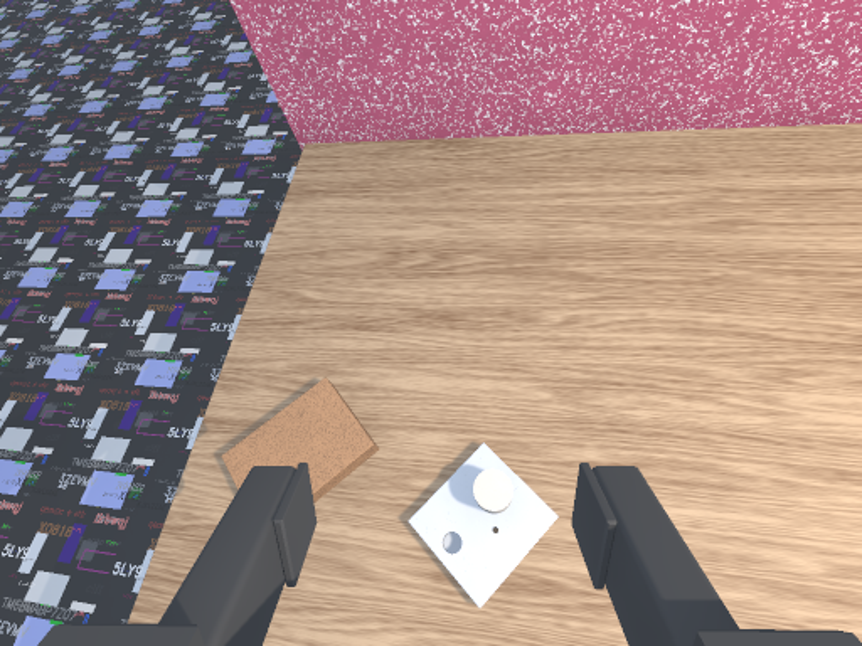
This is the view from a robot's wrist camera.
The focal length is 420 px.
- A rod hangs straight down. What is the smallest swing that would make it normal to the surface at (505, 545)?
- 0 degrees.
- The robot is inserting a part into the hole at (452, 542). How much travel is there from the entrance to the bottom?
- 1.4 centimetres.
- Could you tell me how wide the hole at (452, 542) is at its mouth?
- 1.8 centimetres.
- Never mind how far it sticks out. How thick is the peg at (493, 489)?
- 3.5 centimetres.
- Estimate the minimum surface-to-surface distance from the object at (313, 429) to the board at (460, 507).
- 7.5 centimetres.
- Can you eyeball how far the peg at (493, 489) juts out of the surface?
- 2.9 centimetres.
